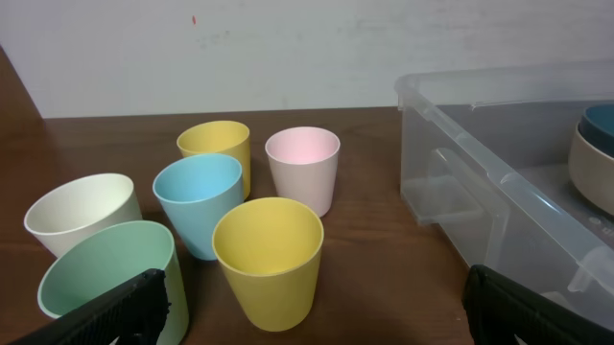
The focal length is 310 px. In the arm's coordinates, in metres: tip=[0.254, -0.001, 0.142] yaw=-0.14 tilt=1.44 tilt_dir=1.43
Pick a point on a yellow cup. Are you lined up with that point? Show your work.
Yellow cup: pixel (270, 231)
Where the gripper would land if lowered vertically: below the picture
Gap right in the picture ≈ -0.033 m
Gap up in the picture ≈ 0.124 m
Picture right, in the arm's axes = (cos(yaw), sin(yaw)) = (cos(-0.14), sin(-0.14)) = (0.990, -0.140)
Picture up, in the arm's axes = (-sin(yaw), cos(yaw)) = (0.140, 0.990)
Move = gap right × picture right + gap up × picture up = -0.033 × (0.990, -0.140) + 0.124 × (0.140, 0.990) = (-0.015, 0.127) m
New position = tip + move = (0.254, -0.001) + (-0.015, 0.127) = (0.239, 0.126) m
Distance to move = √((-0.015)² + 0.127²) = 0.128 m
Lined up (within 0.02 m)? 0.128 ≥ 0.02, so no
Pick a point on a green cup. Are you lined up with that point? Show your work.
Green cup: pixel (130, 248)
Where the gripper would land if lowered vertically: below the picture
Gap right in the picture ≈ -0.135 m
Gap up in the picture ≈ 0.101 m
Picture right, in the arm's axes = (cos(yaw), sin(yaw)) = (cos(-0.14), sin(-0.14)) = (0.990, -0.140)
Picture up, in the arm's axes = (-sin(yaw), cos(yaw)) = (0.140, 0.990)
Move = gap right × picture right + gap up × picture up = -0.135 × (0.990, -0.140) + 0.101 × (0.140, 0.990) = (-0.120, 0.119) m
New position = tip + move = (0.254, -0.001) + (-0.120, 0.119) = (0.134, 0.118) m
Distance to move = √((-0.120)² + 0.119²) = 0.169 m
Lined up (within 0.02 m)? 0.169 ≥ 0.02, so no
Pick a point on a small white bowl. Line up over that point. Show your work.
Small white bowl: pixel (591, 163)
Where the gripper would land if lowered vertically: below the picture
Gap right in the picture ≈ 0.272 m
Gap up in the picture ≈ 0.194 m
Picture right, in the arm's axes = (cos(yaw), sin(yaw)) = (cos(-0.14), sin(-0.14)) = (0.990, -0.140)
Picture up, in the arm's axes = (-sin(yaw), cos(yaw)) = (0.140, 0.990)
Move = gap right × picture right + gap up × picture up = 0.272 × (0.990, -0.140) + 0.194 × (0.140, 0.990) = (0.296, 0.154) m
New position = tip + move = (0.254, -0.001) + (0.296, 0.154) = (0.550, 0.153) m
Distance to move = √(0.296² + 0.154²) = 0.334 m
Lined up to begin with (within 0.02 m)? 0.334 ≥ 0.02, so no
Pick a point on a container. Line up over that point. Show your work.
Container: pixel (508, 168)
Where the gripper would land if lowered vertically: below the picture
Gap right in the picture ≈ 0.123 m
Gap up in the picture ≈ 0.100 m
Picture right, in the arm's axes = (cos(yaw), sin(yaw)) = (cos(-0.14), sin(-0.14)) = (0.990, -0.140)
Picture up, in the arm's axes = (-sin(yaw), cos(yaw)) = (0.140, 0.990)
Move = gap right × picture right + gap up × picture up = 0.123 × (0.990, -0.140) + 0.100 × (0.140, 0.990) = (0.136, 0.082) m
New position = tip + move = (0.254, -0.001) + (0.136, 0.082) = (0.390, 0.081) m
Distance to move = √(0.136² + 0.082²) = 0.159 m
Lined up to begin with (within 0.02 m)? 0.159 ≥ 0.02, so no
